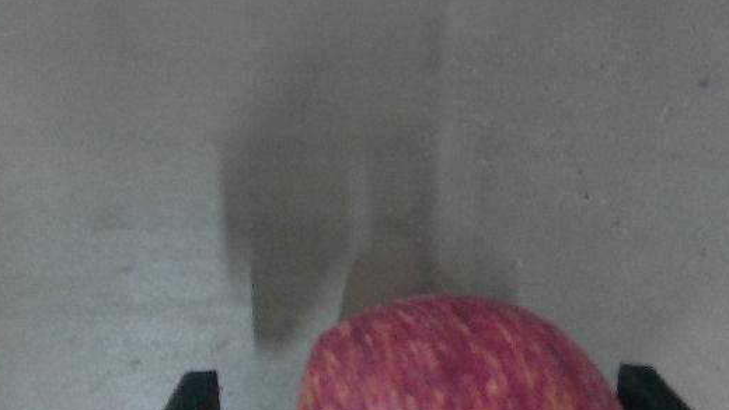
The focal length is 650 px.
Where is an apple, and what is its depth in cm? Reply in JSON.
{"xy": [445, 388], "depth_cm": 10.6}
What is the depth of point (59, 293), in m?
0.160
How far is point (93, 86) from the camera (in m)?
0.154
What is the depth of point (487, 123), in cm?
15.3
